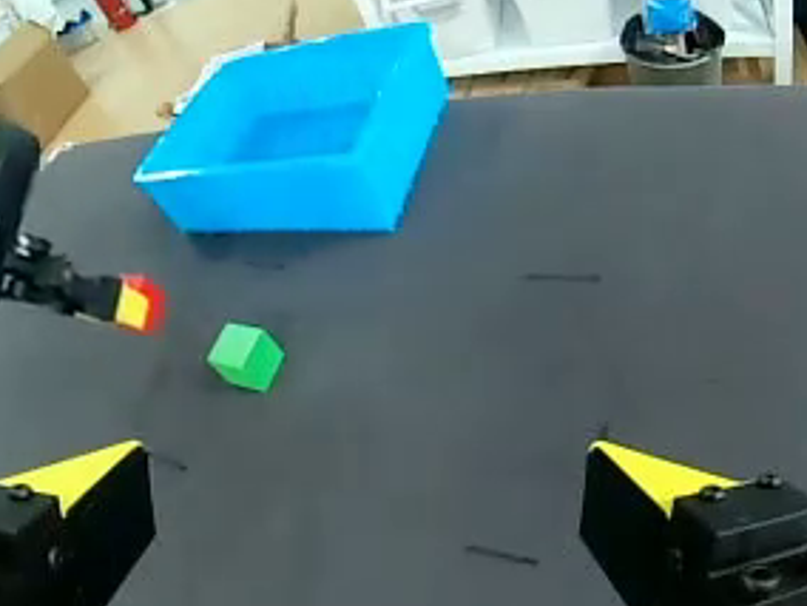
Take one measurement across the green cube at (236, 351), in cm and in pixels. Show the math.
True size ~ 4.5 cm
Edge pixels: (214, 340), (277, 372)
Size in pixels = sqrt((277 - 214)**2 + (372 - 340)**2) = 71 px
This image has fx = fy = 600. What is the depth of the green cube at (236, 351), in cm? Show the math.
Depth = focal length * true size / size in pixels = 600 * 4.5 / 71 = 38.0 cm
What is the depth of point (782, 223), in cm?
29.9
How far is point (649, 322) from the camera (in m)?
0.30
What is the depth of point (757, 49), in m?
1.27
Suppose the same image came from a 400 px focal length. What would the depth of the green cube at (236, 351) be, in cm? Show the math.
Depth = focal length * true size / size in pixels = 400 * 4.5 / 71 = 25.4 cm
